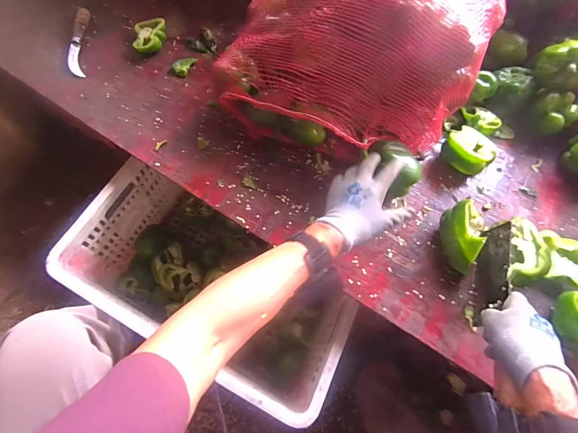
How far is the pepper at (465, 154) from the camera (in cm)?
59.2
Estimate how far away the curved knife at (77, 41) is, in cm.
70.2
